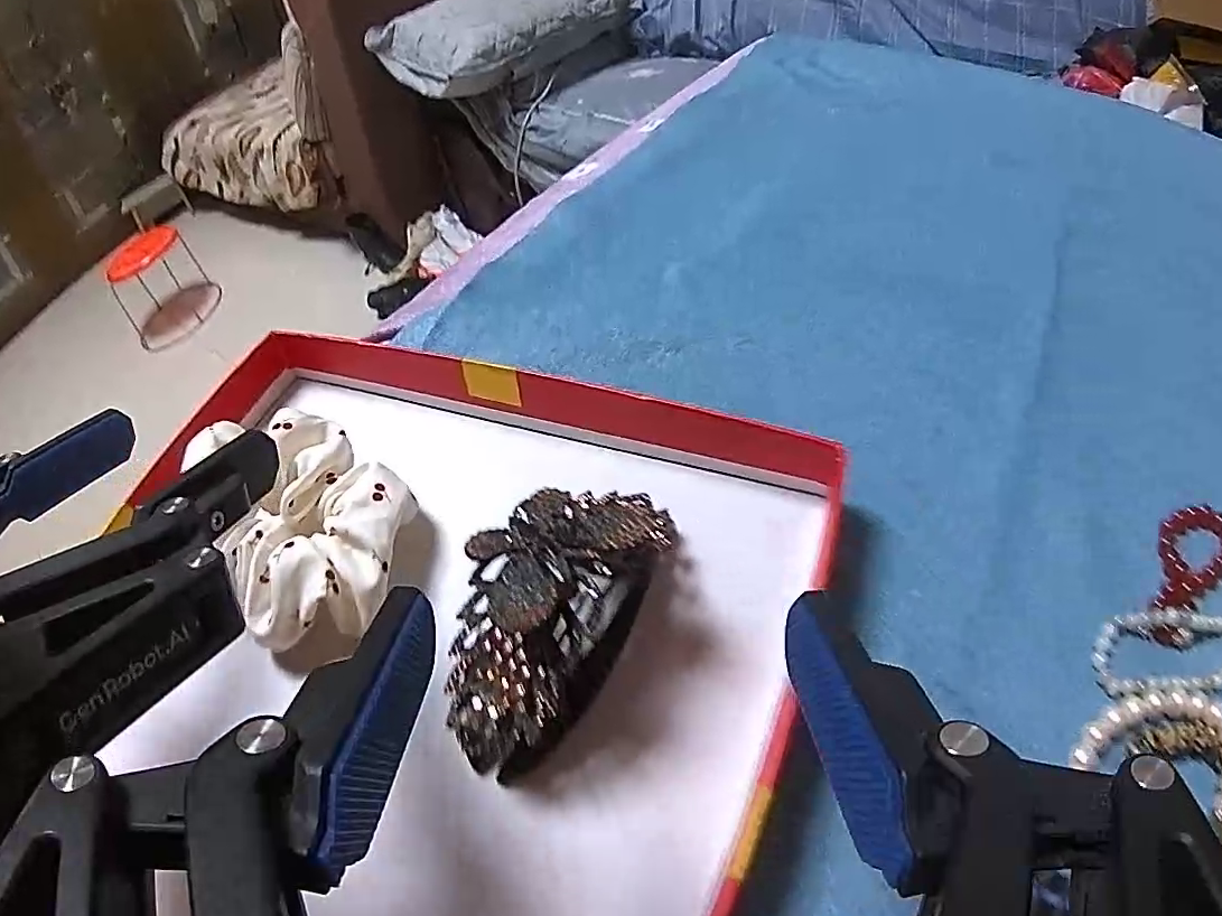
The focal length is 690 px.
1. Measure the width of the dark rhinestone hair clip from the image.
around 4.5 centimeters
